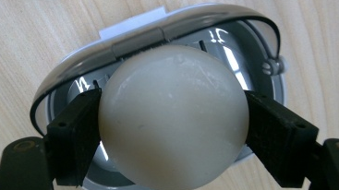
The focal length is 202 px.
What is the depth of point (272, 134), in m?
0.075
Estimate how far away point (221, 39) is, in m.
0.124
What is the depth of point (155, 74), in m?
0.076
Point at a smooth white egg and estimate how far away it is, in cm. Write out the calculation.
Position in the image: (172, 117)
Endpoints: (105, 150), (240, 87)
Span in the image = √((240 − 105)² + (150 − 87)²) = 149 px
Actual span ≈ 6.3 cm
Depth = focal length × actual span ÷ span in the image = 202 × 6.3 ÷ 149 = 8.5 cm
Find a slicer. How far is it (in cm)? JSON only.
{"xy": [252, 66], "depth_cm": 13.5}
